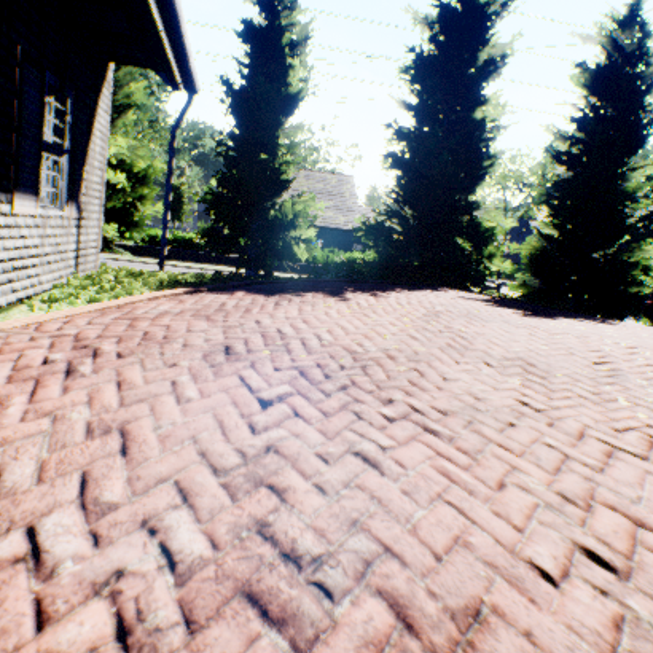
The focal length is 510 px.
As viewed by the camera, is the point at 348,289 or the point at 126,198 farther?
the point at 126,198

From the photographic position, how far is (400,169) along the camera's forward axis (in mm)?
15446

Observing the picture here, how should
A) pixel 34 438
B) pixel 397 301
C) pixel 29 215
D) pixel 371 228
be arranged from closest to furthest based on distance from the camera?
pixel 34 438
pixel 29 215
pixel 397 301
pixel 371 228

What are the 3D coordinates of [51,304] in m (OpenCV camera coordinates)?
(-3.16, -0.26, 5.68)

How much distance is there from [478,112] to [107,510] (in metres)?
15.8

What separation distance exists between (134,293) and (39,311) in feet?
4.50

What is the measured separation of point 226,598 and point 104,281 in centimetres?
646

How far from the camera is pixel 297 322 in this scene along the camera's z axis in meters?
5.96

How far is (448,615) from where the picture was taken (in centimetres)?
172

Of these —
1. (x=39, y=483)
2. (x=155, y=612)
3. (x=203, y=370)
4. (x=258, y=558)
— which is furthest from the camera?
(x=203, y=370)

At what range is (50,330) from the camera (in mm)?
4470

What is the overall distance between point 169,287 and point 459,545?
6.39 m

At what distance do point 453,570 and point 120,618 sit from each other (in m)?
1.15

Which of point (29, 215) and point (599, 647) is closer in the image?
point (599, 647)

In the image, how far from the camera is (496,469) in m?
2.85

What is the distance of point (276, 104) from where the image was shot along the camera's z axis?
46.5 feet

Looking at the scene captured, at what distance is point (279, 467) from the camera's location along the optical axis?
253 centimetres

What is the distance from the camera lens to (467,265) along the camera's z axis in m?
16.0

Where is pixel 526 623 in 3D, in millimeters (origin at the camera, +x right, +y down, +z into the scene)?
(640, 953, 1738)

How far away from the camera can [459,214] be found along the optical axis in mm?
15350

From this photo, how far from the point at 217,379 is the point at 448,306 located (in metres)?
5.78

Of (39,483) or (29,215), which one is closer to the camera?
(39,483)

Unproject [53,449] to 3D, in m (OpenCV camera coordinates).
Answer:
(-1.30, 0.58, 2.39)
